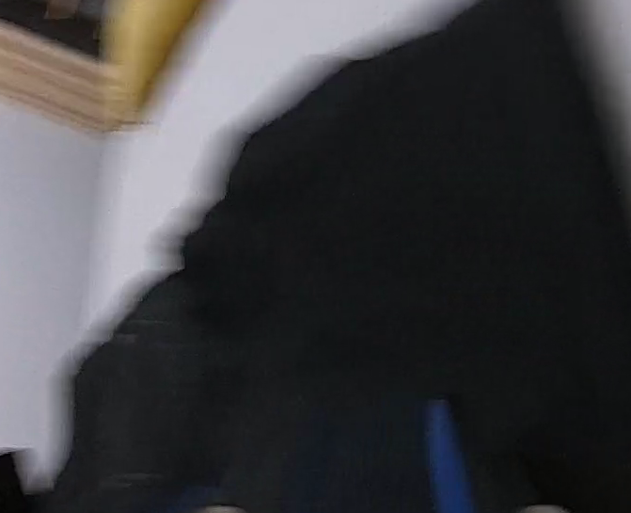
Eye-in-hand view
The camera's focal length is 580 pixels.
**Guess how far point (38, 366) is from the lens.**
Approximately 1.319m.

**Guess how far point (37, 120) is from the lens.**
Approximately 2.053m.

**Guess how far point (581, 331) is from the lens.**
Approximately 0.134m.

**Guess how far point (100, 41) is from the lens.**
Approximately 2.268m.

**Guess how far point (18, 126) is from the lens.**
Approximately 1.947m.

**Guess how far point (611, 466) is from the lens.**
Approximately 0.113m.

